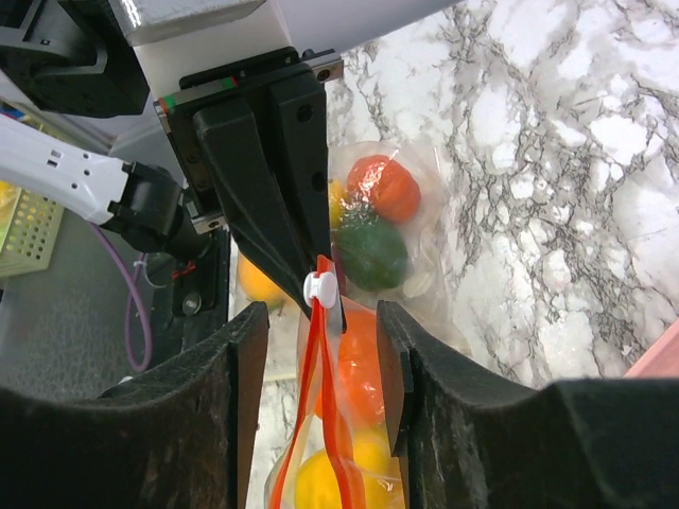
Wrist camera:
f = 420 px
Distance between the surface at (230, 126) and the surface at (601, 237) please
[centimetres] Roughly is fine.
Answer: About 35 cm.
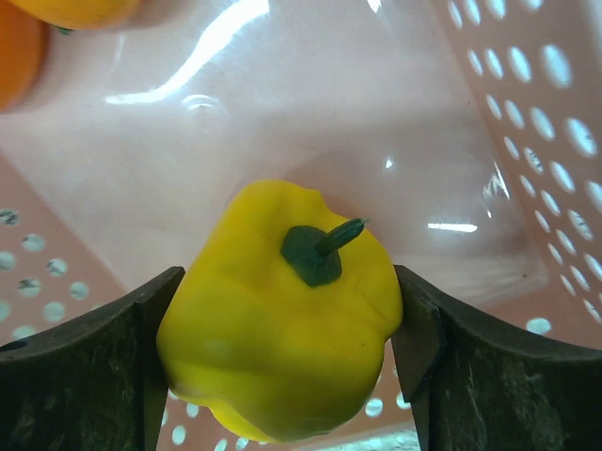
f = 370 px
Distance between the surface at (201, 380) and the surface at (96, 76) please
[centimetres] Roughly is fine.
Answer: About 13 cm.
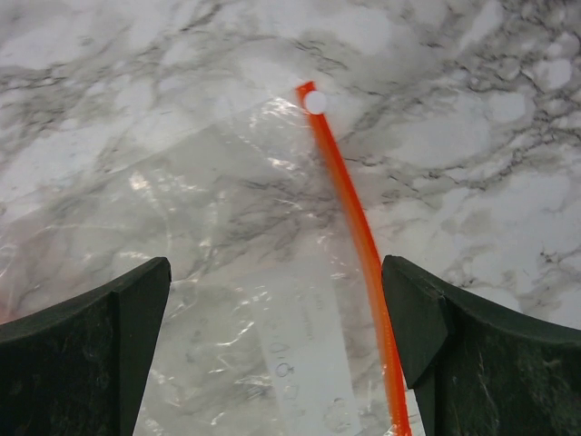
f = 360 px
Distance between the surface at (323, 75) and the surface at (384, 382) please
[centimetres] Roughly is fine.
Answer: About 26 cm.
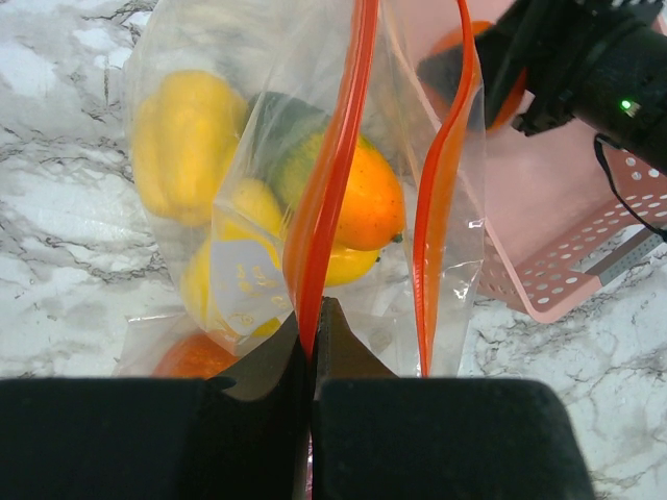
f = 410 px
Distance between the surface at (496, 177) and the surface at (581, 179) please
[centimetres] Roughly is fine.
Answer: About 9 cm.
